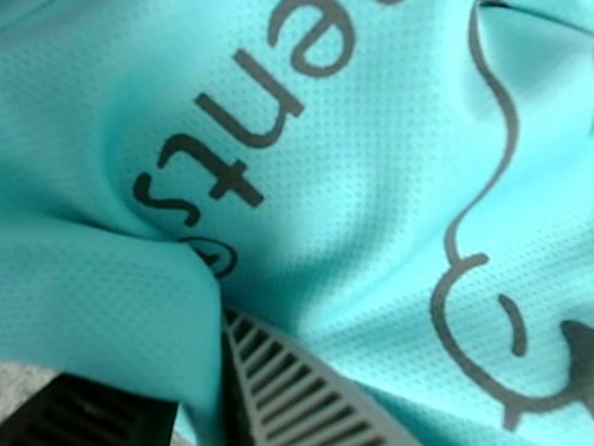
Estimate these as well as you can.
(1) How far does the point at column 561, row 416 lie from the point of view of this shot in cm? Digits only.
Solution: 13.2
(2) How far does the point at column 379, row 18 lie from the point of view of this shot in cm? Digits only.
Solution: 10.8
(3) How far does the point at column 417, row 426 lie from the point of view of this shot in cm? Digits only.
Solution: 12.9
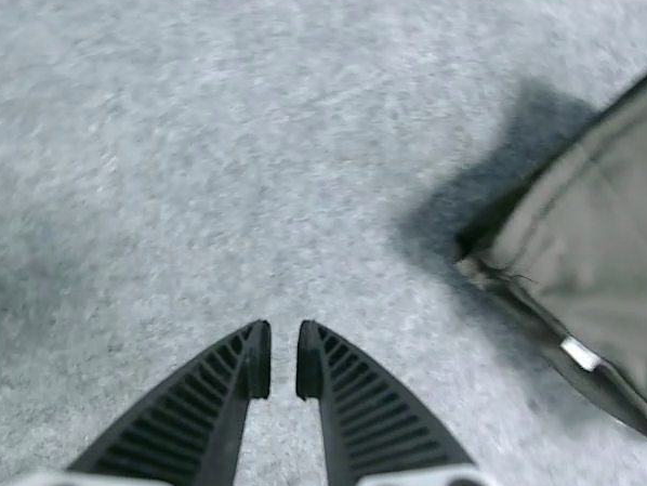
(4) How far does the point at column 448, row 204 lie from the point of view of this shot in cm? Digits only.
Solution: 29.1
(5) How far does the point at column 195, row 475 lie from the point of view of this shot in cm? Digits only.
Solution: 8.1
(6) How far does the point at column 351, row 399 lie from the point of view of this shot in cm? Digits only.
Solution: 9.9
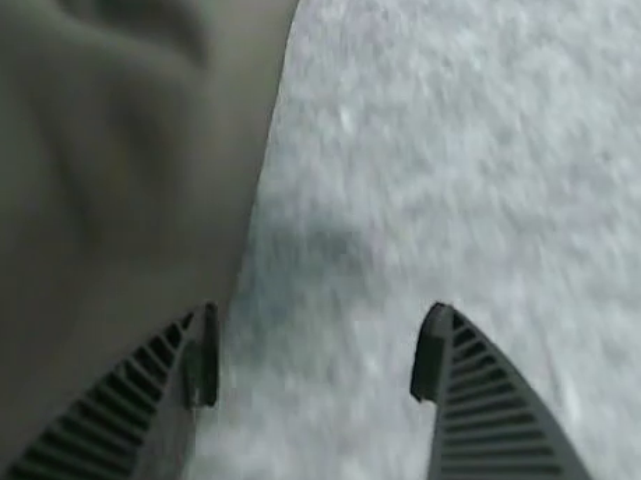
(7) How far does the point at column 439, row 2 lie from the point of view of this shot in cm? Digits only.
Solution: 17.3
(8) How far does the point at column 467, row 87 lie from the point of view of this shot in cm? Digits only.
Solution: 16.7
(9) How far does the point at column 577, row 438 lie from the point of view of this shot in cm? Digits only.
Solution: 14.8
